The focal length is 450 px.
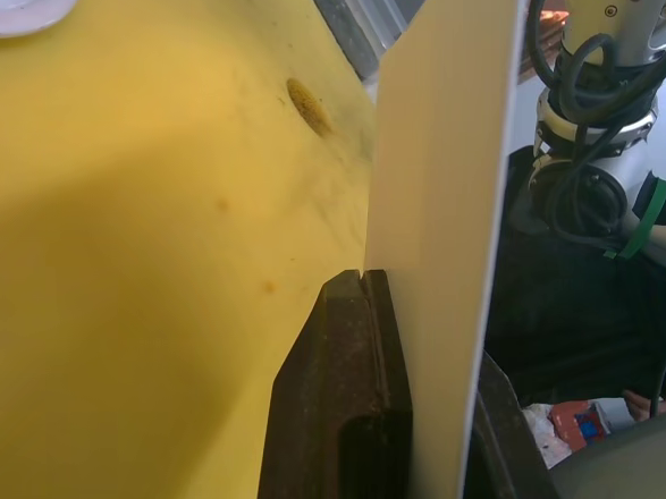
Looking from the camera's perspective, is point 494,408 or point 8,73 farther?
point 8,73

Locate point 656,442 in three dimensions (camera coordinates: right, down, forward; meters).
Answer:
(0.165, 0.098, 0.224)

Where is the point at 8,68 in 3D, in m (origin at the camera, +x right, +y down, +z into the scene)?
(-0.091, -0.051, 0.124)

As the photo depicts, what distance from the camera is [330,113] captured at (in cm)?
31.8

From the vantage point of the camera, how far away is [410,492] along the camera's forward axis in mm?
62

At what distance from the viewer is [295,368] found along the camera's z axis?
0.07m

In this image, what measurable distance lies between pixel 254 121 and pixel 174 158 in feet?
0.23

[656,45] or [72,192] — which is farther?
[656,45]

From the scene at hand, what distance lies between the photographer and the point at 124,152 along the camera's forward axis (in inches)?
5.69

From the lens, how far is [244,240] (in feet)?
0.58

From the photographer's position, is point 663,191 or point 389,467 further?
point 663,191

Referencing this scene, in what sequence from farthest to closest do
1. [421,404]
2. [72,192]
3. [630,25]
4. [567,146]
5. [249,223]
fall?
[567,146], [630,25], [249,223], [72,192], [421,404]

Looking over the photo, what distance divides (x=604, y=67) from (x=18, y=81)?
10.70 inches

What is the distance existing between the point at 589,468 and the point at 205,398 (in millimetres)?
213

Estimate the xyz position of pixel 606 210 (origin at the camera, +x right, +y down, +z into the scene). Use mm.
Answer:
(181, -26, 292)

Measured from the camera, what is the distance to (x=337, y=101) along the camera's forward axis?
1.124 feet

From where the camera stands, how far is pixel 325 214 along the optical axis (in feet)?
0.80

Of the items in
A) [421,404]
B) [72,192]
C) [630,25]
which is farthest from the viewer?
[630,25]

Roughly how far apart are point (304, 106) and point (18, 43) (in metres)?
0.17

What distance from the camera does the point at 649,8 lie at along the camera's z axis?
0.22m

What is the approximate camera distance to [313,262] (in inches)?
8.45

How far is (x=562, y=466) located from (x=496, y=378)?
23.5cm

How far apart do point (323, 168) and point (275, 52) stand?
0.273 ft
